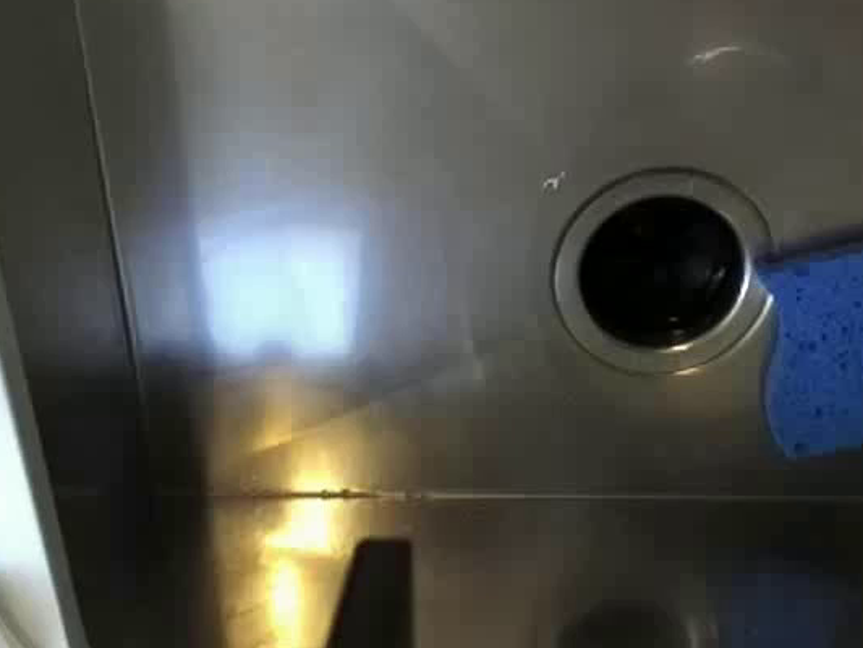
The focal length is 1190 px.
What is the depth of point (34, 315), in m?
0.473
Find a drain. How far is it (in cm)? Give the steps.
Location: (661, 300)
Edges: (657, 373), (663, 171)
Size in the image = sqrt((663 - 657)**2 + (373 - 171)**2) = 202 px
Actual size ~ 10.9 cm
Distance = focal length * actual size / size in the image = 1190 * 10.9 / 202 = 64.2 cm
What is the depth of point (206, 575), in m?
0.624
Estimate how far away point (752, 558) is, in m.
0.649
